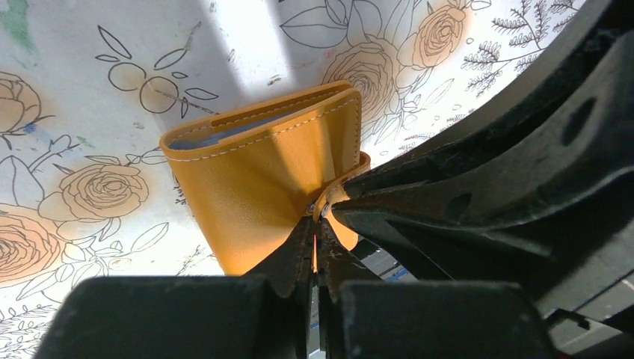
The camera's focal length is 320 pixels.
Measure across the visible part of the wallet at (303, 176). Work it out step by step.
True size ≈ 8.0 cm
Opposite edges: (191, 208), (368, 158)
Apparent size = √((368 - 191)² + (208 - 158)²) = 184 px
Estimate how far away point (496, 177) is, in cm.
6.6
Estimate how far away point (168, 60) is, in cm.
9.7
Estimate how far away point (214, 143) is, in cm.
10.8
